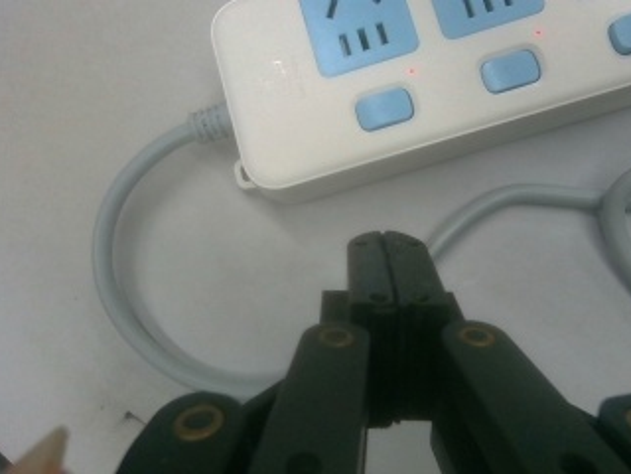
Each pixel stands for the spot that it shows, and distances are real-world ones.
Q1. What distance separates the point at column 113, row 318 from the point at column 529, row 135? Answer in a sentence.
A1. As the crow flies, the point at column 113, row 318 to the point at column 529, row 135 is 17.1 cm.

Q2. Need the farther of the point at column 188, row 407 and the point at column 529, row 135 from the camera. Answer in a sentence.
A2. Between the point at column 529, row 135 and the point at column 188, row 407, the one that lies farther from the camera is the point at column 529, row 135.

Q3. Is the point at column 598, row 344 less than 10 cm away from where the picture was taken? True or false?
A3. false

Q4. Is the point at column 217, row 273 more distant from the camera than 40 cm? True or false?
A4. false

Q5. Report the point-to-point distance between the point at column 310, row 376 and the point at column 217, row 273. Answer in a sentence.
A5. The segment joining the point at column 310, row 376 and the point at column 217, row 273 has a length of 11.5 cm.

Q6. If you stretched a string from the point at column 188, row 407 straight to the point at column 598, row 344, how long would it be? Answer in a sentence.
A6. Measured point to point, the point at column 188, row 407 and the point at column 598, row 344 are 14.8 cm apart.

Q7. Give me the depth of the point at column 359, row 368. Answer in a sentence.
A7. Seen from the camera, the point at column 359, row 368 lies at a depth of 6.5 cm.

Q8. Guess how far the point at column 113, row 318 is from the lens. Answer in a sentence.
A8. The point at column 113, row 318 appears at a camera distance of 16.7 cm.

